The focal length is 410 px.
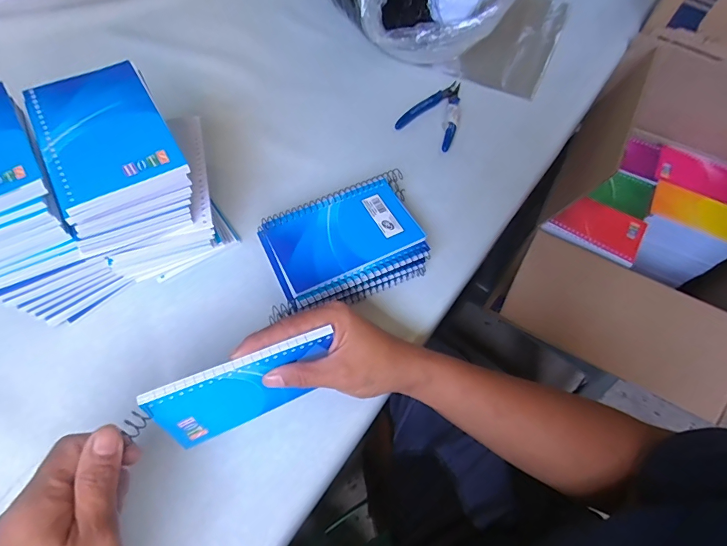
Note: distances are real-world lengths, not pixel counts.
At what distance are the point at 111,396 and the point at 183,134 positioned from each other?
233mm

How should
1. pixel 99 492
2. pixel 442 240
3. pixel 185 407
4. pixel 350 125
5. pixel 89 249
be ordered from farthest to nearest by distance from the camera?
pixel 350 125
pixel 442 240
pixel 89 249
pixel 185 407
pixel 99 492

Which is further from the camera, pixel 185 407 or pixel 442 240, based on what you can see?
pixel 442 240

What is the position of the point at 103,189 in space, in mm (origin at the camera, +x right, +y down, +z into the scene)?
(-173, -55, 275)

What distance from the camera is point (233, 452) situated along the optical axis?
319 millimetres

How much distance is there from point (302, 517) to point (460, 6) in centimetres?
60.0

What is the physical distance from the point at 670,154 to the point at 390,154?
0.526 metres

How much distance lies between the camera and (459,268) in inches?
16.62

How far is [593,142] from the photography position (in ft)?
1.947

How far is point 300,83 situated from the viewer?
20.85 inches

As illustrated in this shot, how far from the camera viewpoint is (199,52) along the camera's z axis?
56.6 centimetres

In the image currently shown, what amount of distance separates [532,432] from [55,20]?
78.5 cm

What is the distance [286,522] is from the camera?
299mm

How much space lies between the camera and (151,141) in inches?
11.63

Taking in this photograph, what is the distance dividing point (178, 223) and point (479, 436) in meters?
0.295

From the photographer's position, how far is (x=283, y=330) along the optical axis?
283 millimetres

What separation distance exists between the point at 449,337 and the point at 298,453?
0.706 m

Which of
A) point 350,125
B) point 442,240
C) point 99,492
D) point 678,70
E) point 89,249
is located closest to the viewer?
point 99,492

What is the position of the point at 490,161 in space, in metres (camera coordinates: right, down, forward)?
(0.157, -0.136, 0.508)

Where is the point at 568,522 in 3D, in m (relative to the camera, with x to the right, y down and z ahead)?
(0.148, 0.180, 0.299)

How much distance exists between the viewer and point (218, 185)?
0.445 m

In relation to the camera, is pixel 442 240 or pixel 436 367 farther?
pixel 442 240

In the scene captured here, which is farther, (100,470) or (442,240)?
(442,240)
